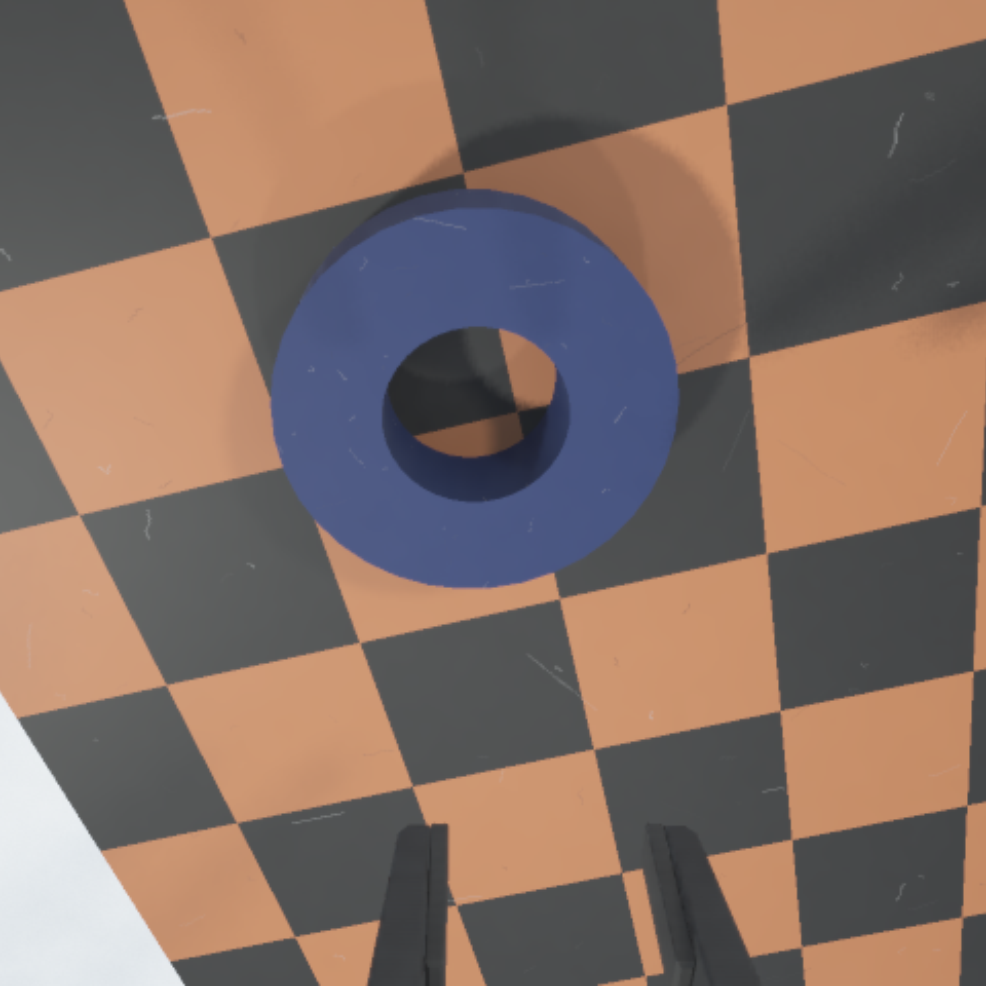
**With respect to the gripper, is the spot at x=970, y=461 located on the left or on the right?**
Right

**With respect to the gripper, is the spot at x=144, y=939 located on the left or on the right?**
Left

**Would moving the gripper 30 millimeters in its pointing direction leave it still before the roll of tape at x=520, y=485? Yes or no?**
Yes

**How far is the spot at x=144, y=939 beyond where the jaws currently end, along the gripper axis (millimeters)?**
Approx. 73 millimeters

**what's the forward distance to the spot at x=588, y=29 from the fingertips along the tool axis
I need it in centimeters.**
Approx. 7.9 centimeters

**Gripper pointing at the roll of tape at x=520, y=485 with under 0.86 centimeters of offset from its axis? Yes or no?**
No

